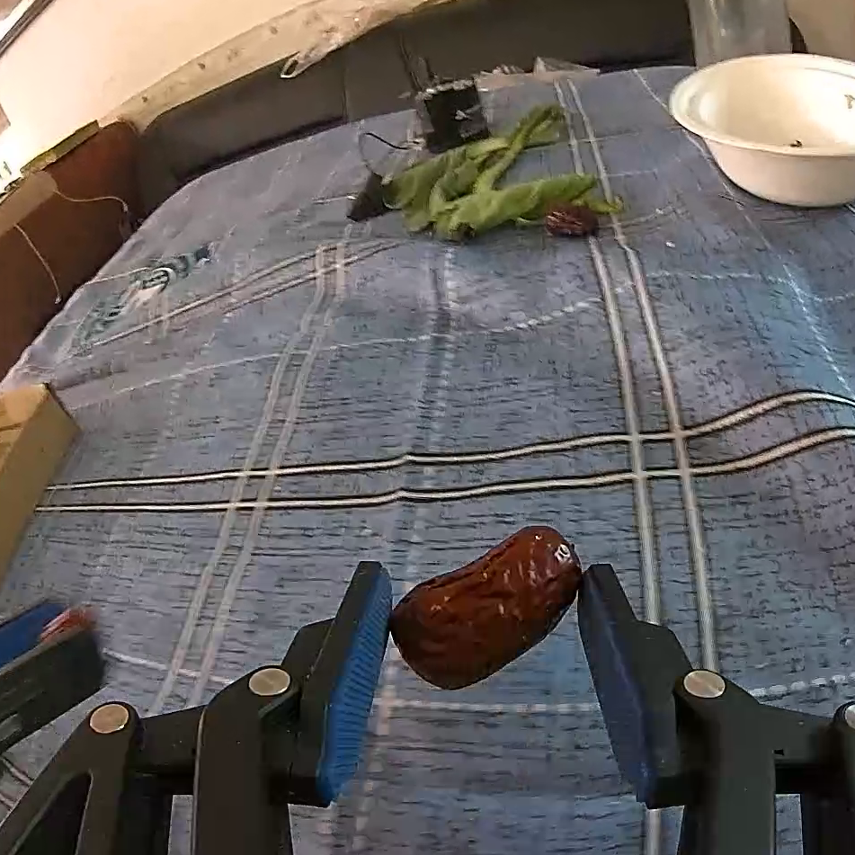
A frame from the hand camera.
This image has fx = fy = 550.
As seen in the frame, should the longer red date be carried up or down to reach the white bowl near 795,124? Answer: up
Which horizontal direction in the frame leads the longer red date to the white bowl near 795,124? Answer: right
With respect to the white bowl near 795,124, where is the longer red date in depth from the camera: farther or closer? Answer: closer
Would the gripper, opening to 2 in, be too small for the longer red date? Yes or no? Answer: no
